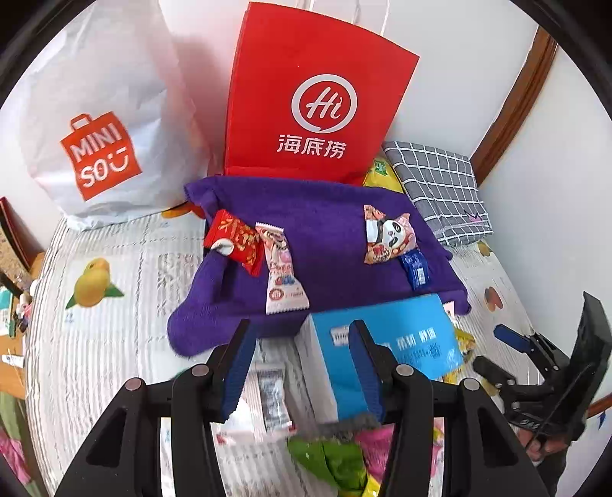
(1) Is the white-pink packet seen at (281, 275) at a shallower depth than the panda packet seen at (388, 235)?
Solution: yes
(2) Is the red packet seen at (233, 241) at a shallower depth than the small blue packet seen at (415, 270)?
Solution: yes
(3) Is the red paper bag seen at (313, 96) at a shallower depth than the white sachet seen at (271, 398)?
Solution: no
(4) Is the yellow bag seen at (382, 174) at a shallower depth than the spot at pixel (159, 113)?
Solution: no
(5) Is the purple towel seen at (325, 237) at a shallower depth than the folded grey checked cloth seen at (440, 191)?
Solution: yes
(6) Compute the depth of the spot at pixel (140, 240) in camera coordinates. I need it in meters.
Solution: I'd estimate 0.241 meters.
